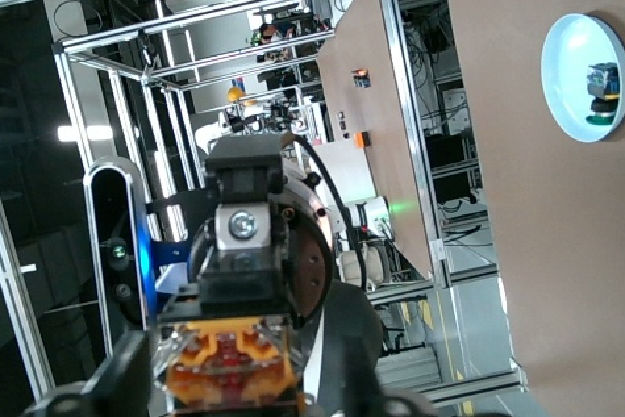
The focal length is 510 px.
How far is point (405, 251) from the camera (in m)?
2.289
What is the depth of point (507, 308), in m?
1.236
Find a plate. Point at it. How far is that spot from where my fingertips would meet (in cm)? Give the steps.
Where the fingertips would meet: at (247, 359), depth ≈ 16.4 cm
Plate: at (583, 41), depth ≈ 70.2 cm
Ahead = object depth - fingertip depth = 70.2 - 16.4 = 53.8 cm
Right of the fingertips ≈ 43.1 cm
Down from the fingertips ≈ -24.5 cm
Distance = √(ahead² + right² + down²) = √(53.8² + 43.1² + (-24.5)²) = 73.2 cm
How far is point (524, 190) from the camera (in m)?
1.009
